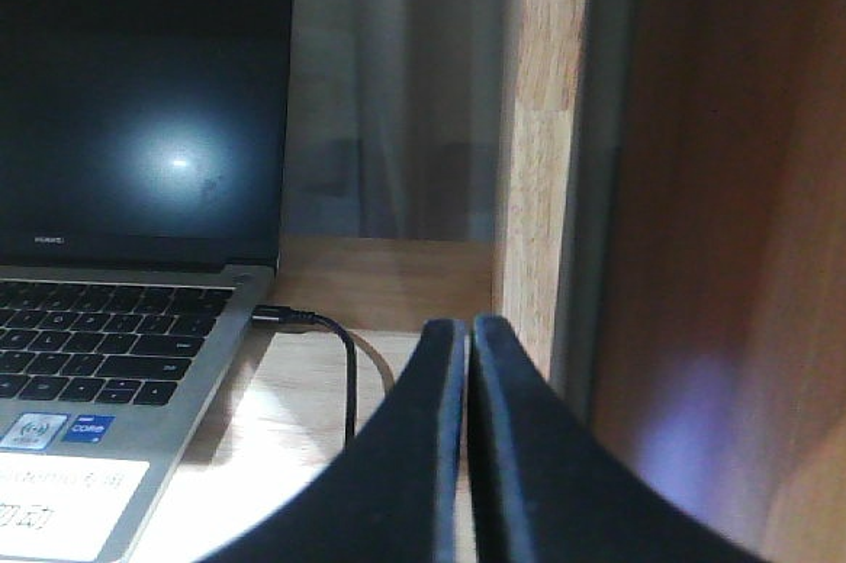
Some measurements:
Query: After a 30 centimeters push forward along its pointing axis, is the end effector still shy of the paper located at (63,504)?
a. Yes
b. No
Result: b
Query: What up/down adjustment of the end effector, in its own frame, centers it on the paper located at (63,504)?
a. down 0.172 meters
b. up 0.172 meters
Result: a
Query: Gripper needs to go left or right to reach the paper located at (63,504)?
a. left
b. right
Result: a
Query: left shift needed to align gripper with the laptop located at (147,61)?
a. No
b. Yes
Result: b
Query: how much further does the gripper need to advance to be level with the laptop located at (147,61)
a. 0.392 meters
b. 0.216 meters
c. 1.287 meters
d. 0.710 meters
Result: a
